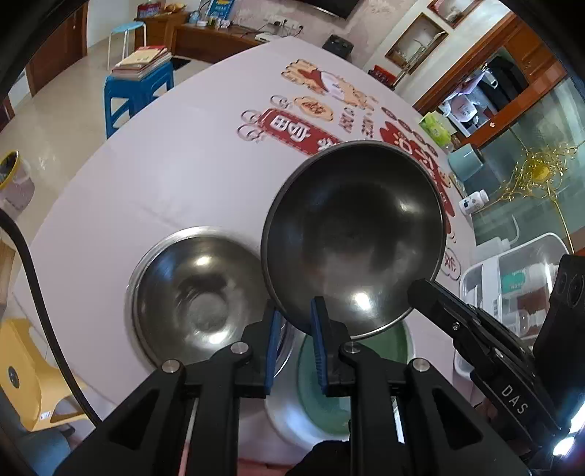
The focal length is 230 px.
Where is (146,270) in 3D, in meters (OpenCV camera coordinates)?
(-0.113, 0.017, 0.148)

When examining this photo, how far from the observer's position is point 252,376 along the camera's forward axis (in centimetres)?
6.7

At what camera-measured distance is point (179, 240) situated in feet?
0.546

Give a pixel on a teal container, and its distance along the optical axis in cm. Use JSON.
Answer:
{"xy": [464, 161], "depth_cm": 58.7}

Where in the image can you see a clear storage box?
(512,278)

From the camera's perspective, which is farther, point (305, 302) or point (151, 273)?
point (151, 273)

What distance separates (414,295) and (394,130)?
23.57 inches

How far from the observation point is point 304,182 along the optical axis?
111 millimetres

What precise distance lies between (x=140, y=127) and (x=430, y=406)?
1.363 ft

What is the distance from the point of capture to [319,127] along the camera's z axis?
39.3cm

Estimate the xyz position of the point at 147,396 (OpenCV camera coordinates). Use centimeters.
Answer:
(-4.5, 4.6, 4.8)

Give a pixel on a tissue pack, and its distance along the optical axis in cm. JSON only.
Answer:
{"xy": [435, 126], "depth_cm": 63.6}

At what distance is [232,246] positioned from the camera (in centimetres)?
18.6

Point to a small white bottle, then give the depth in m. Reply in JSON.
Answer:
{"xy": [474, 201], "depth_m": 0.498}

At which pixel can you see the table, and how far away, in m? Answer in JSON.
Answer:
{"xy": [165, 176], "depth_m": 0.246}

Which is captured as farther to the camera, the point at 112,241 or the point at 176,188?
the point at 176,188

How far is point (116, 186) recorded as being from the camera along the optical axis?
0.215m

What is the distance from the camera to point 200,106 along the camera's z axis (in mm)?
308

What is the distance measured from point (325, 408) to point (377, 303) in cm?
13.1

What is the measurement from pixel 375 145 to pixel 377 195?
36 mm

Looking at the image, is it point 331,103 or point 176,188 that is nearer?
point 176,188

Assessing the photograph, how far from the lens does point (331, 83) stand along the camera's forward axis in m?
0.507
